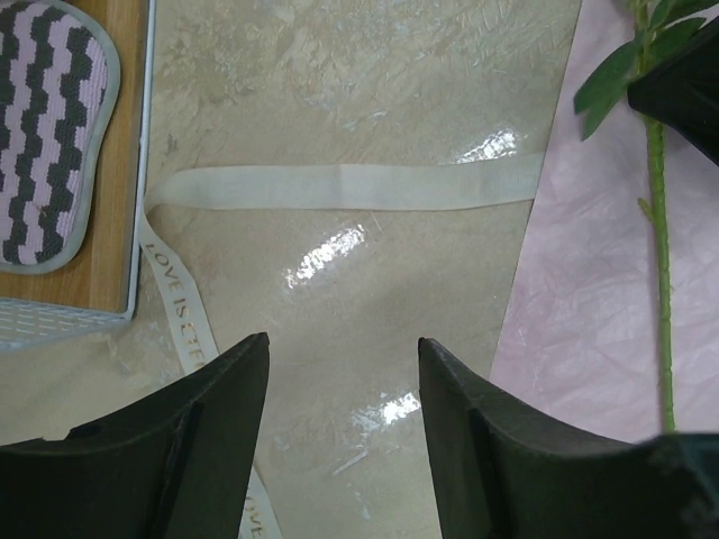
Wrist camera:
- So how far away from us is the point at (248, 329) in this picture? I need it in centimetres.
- The depth is 26.5 centimetres.
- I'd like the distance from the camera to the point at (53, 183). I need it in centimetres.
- It's about 24.1 centimetres away.
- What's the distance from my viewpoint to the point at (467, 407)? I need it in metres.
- Roughly 0.086 metres.
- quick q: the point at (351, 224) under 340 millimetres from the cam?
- Yes.
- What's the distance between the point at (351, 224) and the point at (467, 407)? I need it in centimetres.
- 17.7 centimetres
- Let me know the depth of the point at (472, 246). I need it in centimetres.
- The point at (472, 246) sits about 24.3 centimetres away.
